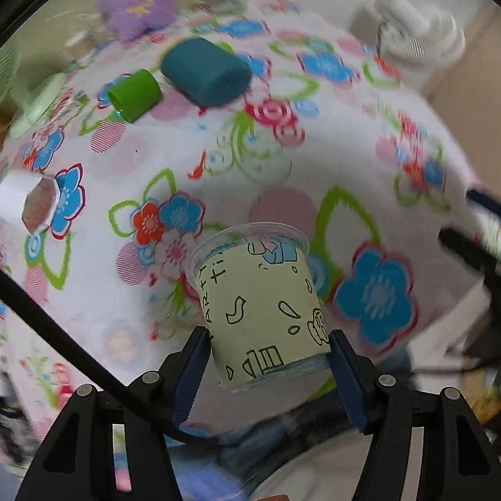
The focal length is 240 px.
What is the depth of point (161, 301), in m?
0.182
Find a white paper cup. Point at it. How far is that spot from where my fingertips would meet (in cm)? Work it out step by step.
Where the fingertips would meet: pixel (266, 332), depth ≈ 13.1 cm
White paper cup: pixel (249, 275), depth ≈ 10.5 cm
Ahead = object depth - fingertip depth = 10.5 - 13.1 = -2.6 cm
Right of the fingertips ≈ -0.7 cm
Down from the fingertips ≈ -3.3 cm
Distance = sqrt(ahead^2 + right^2 + down^2) = sqrt((-2.6)^2 + (-0.7)^2 + (-3.3)^2) = 4.3 cm
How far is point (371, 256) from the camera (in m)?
0.190
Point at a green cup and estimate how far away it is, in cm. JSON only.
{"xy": [133, 95], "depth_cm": 16.6}
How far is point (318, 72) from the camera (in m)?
0.216
